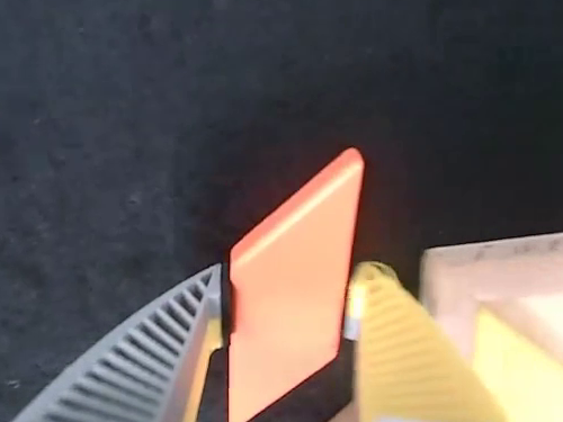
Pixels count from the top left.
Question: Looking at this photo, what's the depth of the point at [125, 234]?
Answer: 10.5 cm

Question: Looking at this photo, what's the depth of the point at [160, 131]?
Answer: 9.6 cm

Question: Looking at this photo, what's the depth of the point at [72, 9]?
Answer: 8.6 cm

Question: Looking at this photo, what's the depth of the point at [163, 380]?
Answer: 8.8 cm

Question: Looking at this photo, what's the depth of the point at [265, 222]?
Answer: 10.6 cm

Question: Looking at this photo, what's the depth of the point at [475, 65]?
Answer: 9.4 cm

